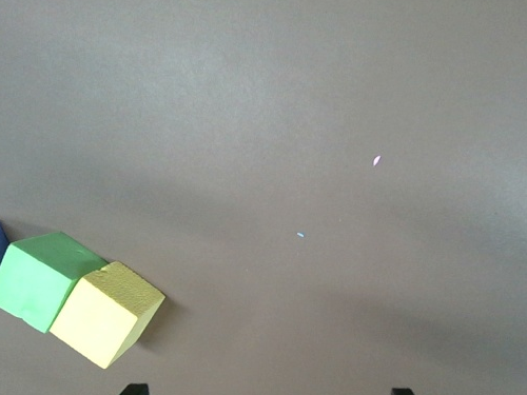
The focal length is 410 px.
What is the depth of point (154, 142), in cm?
36.3
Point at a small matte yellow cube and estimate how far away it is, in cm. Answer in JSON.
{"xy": [111, 304], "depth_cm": 34.2}
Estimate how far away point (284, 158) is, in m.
0.353
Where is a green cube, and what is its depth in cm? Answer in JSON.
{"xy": [41, 270], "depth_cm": 34.1}
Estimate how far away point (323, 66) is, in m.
0.332
